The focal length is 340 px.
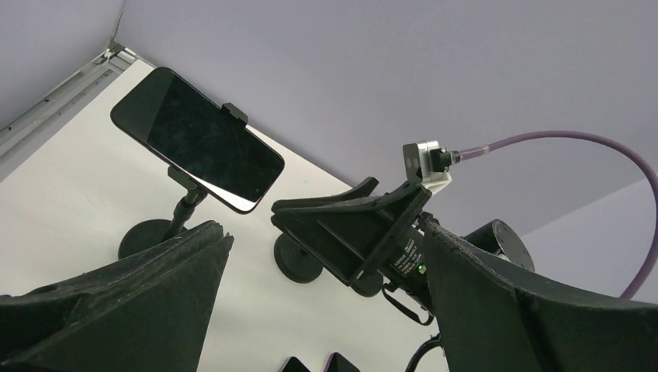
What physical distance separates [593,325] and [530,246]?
3.714 ft

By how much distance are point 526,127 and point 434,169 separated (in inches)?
23.38

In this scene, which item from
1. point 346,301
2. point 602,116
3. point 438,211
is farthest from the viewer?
point 438,211

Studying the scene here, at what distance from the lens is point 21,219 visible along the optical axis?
0.429 metres

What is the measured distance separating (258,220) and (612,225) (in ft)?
2.950

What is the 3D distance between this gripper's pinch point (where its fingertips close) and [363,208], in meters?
0.122

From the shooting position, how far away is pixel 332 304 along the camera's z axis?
66.5 cm

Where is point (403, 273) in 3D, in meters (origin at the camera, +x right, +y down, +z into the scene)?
(0.065, 0.077, 0.309)

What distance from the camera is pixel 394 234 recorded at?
0.885 ft

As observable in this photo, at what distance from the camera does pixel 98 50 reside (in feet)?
2.164

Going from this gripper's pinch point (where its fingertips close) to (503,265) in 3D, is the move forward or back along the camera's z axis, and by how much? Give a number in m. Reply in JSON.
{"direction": "back", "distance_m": 0.056}

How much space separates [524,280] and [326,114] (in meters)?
0.744

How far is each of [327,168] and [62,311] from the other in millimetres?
860

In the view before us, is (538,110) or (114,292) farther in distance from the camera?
(538,110)

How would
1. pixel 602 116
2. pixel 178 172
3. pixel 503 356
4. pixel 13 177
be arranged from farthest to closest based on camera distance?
1. pixel 602 116
2. pixel 13 177
3. pixel 178 172
4. pixel 503 356

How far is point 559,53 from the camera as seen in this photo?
65.4cm

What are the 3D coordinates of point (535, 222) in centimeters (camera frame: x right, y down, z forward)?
(61.1, 9.7, 100.8)

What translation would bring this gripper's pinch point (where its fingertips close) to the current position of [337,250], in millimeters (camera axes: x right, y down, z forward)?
(8, 33, 122)

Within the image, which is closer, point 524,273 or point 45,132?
point 524,273

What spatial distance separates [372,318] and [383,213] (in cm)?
51.0

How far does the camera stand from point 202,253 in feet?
0.398

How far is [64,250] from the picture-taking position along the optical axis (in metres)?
0.439

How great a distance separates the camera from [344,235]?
0.888 feet

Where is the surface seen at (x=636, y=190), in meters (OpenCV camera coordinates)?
(0.783, 0.001, 0.860)

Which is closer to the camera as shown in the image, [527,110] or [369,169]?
[527,110]

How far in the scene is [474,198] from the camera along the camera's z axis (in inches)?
37.57

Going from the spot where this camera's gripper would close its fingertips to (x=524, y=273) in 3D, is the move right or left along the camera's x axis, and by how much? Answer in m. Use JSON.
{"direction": "right", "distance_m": 0.055}
